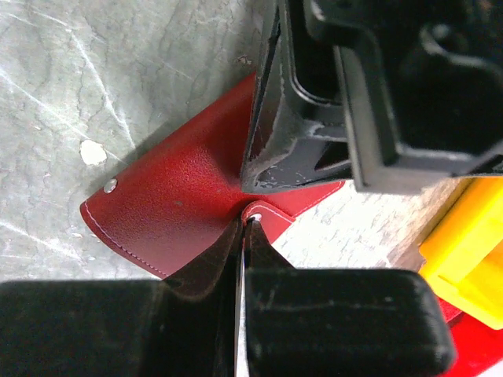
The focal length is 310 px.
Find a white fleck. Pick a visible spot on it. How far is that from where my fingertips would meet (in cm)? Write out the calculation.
Where the fingertips would meet: pixel (250, 221), depth ≈ 14.9 cm
White fleck: pixel (93, 153), depth ≈ 12.0 cm
Ahead = object depth − fingertip depth = 12.0 − 14.9 = -2.9 cm
Right of the fingertips ≈ -6.1 cm
Down from the fingertips ≈ -3.0 cm
Distance = √(ahead² + right² + down²) = √((-2.9)² + (-6.1)² + (-3.0)²) = 7.4 cm
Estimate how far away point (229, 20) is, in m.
0.11
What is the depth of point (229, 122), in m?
0.12
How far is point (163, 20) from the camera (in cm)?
10.2
